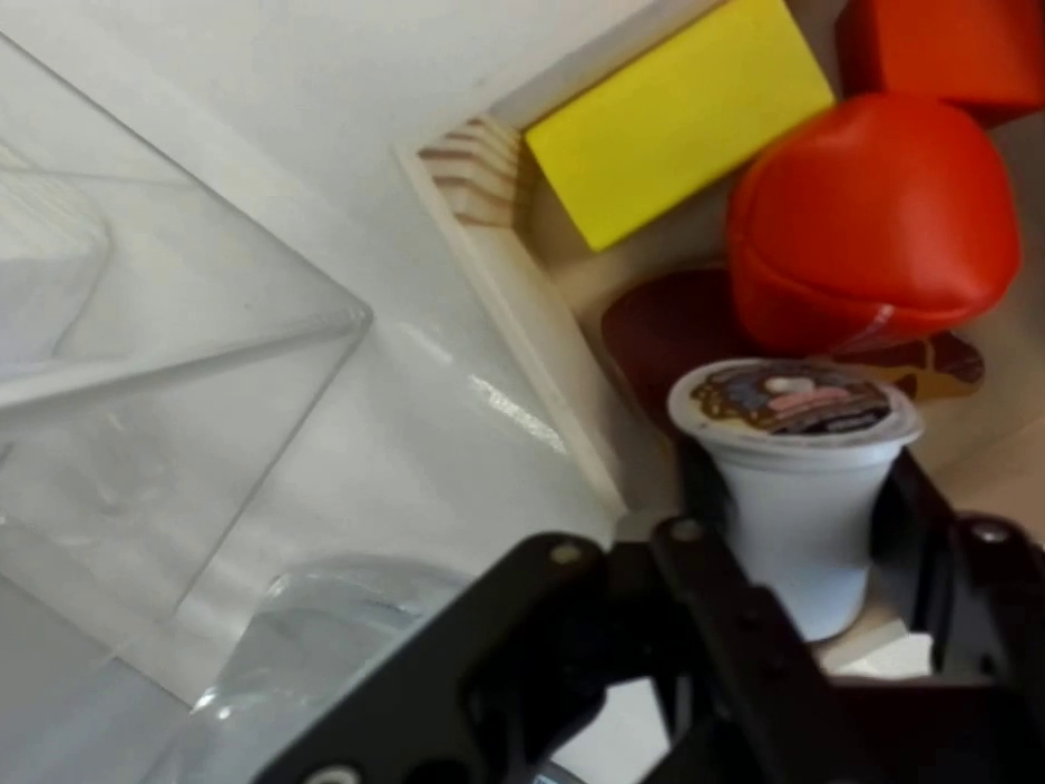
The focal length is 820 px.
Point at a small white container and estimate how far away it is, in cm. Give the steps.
Position in the image: (803, 427)
Edges: (731, 518), (921, 430)
Span in pixels = sqrt((921 - 731)^2 + (518 - 430)^2) = 209 px
Real span: about 3.7 cm
Distance = focal length * real span / span in pixels = 820 * 3.7 / 209 = 14.5 cm
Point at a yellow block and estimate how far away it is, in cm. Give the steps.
Position in the image: (719, 90)
Edges: (642, 56), (719, 176)
Span in pixels = sqrt((719 - 642)^2 + (176 - 56)^2) = 143 px
Real span: about 2.9 cm
Distance = focal length * real span / span in pixels = 820 * 2.9 / 143 = 16.6 cm
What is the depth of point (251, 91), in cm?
20.4
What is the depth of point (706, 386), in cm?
16.0
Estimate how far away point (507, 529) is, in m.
0.226
